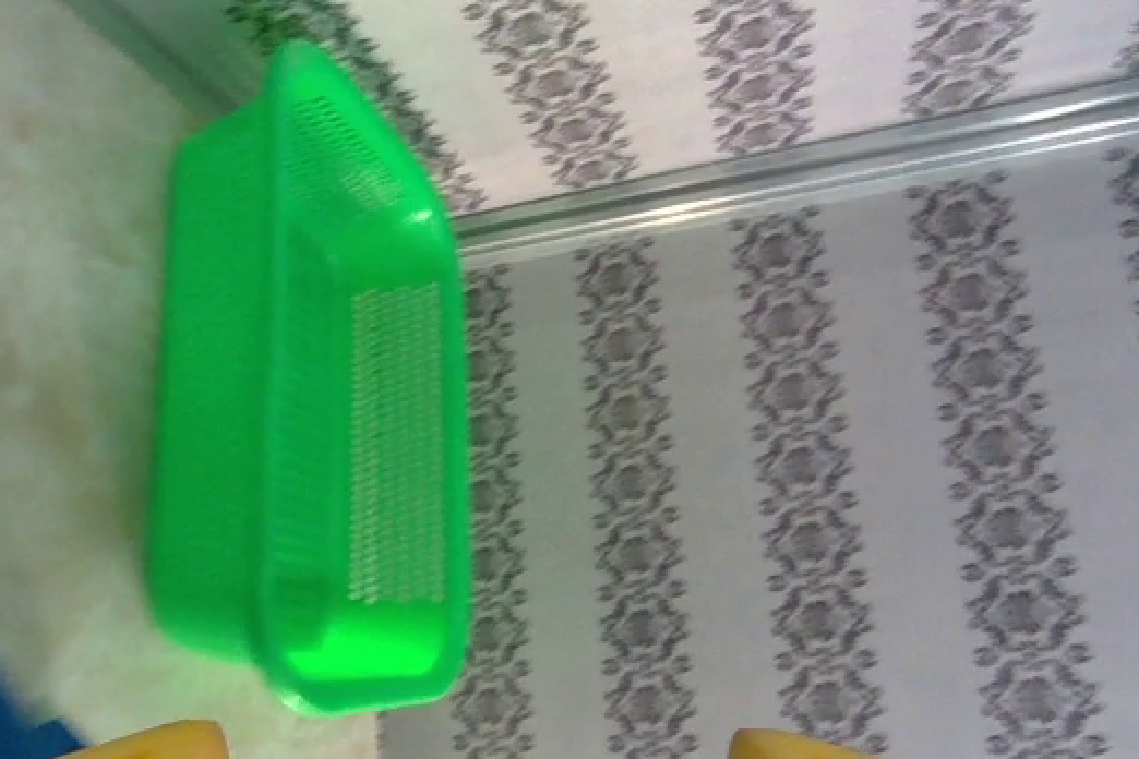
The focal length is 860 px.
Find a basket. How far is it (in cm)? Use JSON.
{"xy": [313, 498], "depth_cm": 61.4}
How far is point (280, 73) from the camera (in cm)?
44.6
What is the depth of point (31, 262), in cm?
40.3
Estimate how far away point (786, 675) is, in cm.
64.5
